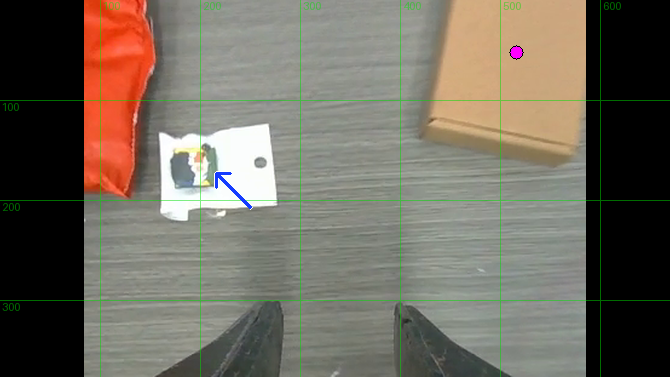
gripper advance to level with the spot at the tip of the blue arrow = 0.134 m.
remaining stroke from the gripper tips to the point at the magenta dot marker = 0.171 m.
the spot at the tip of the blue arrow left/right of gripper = Left.
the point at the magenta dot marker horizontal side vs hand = Right.
